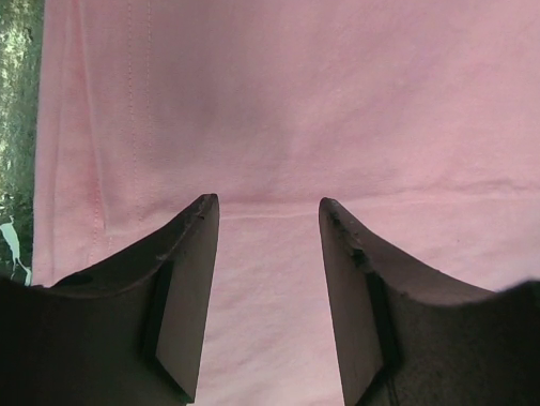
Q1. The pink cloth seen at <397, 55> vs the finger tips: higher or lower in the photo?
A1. higher

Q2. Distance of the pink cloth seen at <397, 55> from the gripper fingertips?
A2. 90 mm

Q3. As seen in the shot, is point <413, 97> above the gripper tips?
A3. yes

